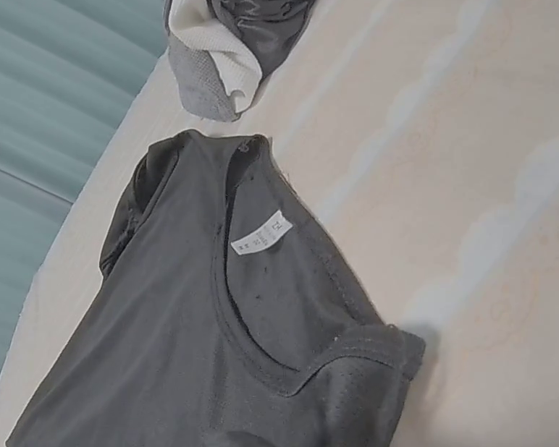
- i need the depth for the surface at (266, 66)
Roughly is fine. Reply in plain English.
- The camera sees the surface at (266, 66) at a depth of 31 centimeters.
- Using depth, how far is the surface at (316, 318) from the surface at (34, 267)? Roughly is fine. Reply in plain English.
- The vector from the surface at (316, 318) to the surface at (34, 267) has a length of 203 centimeters.
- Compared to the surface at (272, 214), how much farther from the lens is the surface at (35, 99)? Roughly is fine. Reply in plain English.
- The difference in camera distance, the surface at (35, 99) minus the surface at (272, 214), is 113 centimeters.
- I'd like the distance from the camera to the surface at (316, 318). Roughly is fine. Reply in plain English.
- From the viewpoint of this photo, the surface at (316, 318) is 15 centimeters away.
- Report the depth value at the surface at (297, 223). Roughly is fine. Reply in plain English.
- The distance from the camera to the surface at (297, 223) is 19 centimeters.
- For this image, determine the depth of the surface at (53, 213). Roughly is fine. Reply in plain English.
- The distance between the lens and the surface at (53, 213) is 160 centimeters.
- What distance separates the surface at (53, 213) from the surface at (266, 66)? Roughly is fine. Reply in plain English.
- The surface at (53, 213) and the surface at (266, 66) sit about 168 centimeters from each other.
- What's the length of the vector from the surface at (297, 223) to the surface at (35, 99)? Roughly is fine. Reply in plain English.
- The surface at (35, 99) lies at a distance from the surface at (297, 223) of about 163 centimeters.
